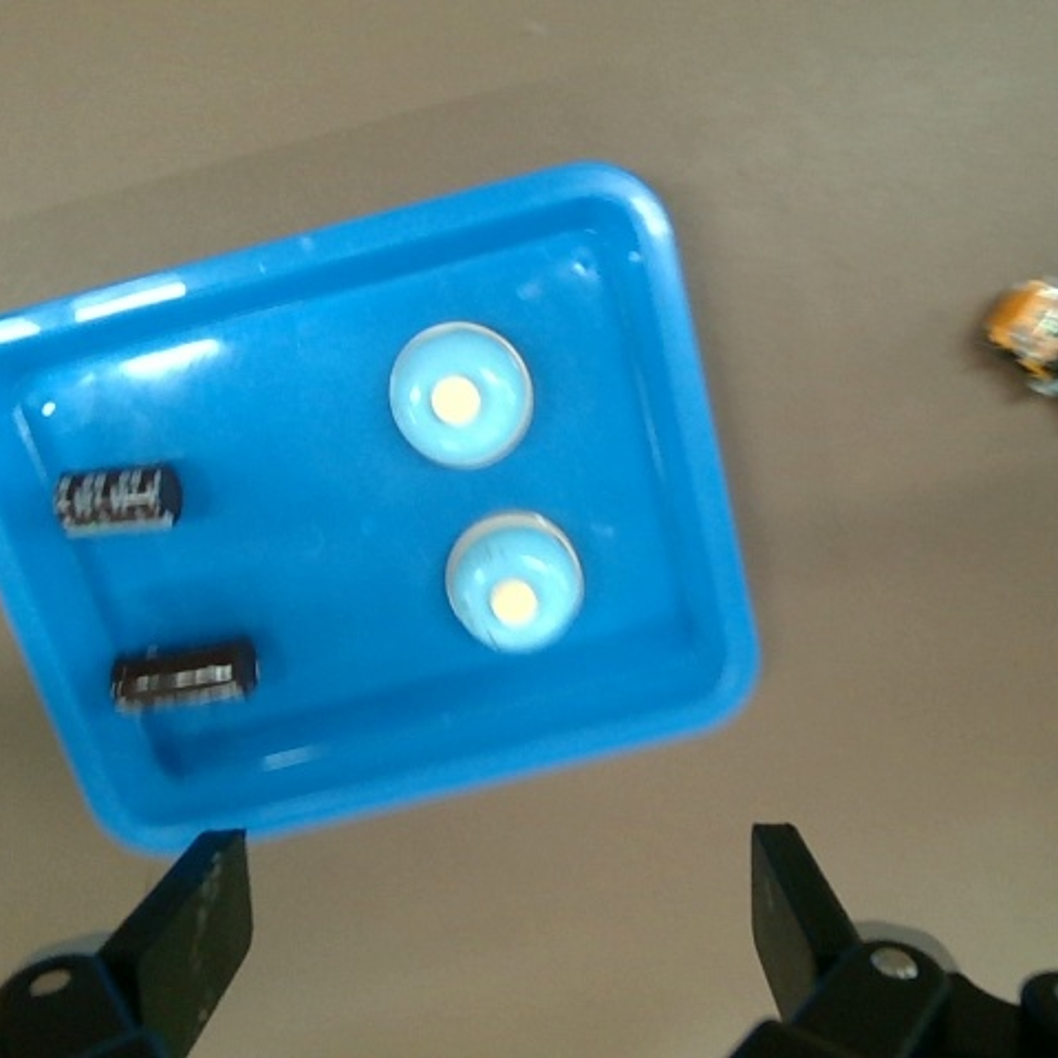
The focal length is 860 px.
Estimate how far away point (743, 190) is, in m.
0.38
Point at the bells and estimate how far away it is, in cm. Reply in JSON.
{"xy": [461, 395], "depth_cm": 36.0}
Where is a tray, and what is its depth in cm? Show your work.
Position in the image: (710, 552)
Opposite edges: (1, 602), (714, 429)
Size in pixels = √((714 − 1)² + (602 − 429)²) = 734 px
True size ≈ 33.4 cm
Distance from the camera = focal length × true size ÷ size in pixels = 860 × 33.4 ÷ 734 = 39.1 cm
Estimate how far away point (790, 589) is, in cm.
43.1
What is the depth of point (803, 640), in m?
0.44
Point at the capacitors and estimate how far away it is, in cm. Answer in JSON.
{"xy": [120, 497], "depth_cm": 38.3}
